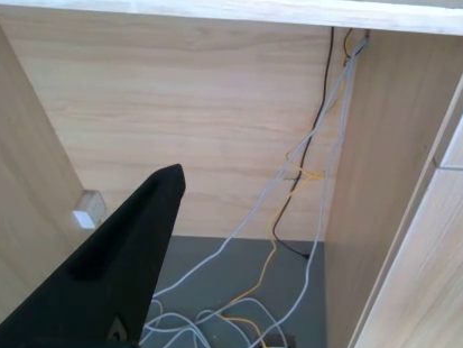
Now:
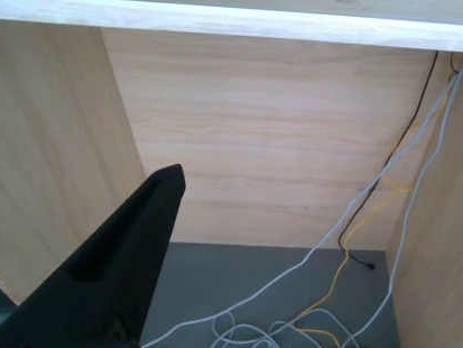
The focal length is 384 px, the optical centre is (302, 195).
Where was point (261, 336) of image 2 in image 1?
[186, 324]
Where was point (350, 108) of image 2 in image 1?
[258, 95]
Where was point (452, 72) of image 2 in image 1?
[346, 58]
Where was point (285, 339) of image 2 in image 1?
[210, 328]
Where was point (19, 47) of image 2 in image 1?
out of view
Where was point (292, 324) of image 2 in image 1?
[219, 313]
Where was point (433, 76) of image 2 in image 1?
[332, 63]
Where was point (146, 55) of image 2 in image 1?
[48, 43]
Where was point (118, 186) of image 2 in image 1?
[30, 173]
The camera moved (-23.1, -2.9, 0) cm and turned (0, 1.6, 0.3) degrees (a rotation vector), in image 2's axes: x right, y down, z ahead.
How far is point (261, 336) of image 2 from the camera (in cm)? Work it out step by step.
Same point in image 1: (186, 324)
Lens distortion: small
Without the rotation = (186, 324) rotated by (0, -1.6, -0.3) degrees = (175, 326)
Shift in x = 175 − 261 = -86 px
Pixels from centre = 175 − 302 = -127 px
Depth = (focal length × move right − pixels from centre × move ahead) ÷ shift = (384 × (-23.1) − (-127) × 0) ÷ (-86) = (-8870.4 − 0) ÷ (-86) = -8870.4 ÷ (-86) = 103.1 cm
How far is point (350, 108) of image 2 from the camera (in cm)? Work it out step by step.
Same point in image 1: (258, 95)
Lens distortion: small
Without the rotation = (258, 95) rotated by (0, -1.6, -0.3) degrees = (247, 95)
Shift in x = 247 − 350 = -103 px
Pixels from centre = 247 − 302 = -55 px
Depth = (focal length × move right − pixels from centre × move ahead) ÷ shift = (384 × (-23.1) − (-55) × 0) ÷ (-103) = (-8870.4 − 0) ÷ (-103) = -8870.4 ÷ (-103) = 86.1 cm
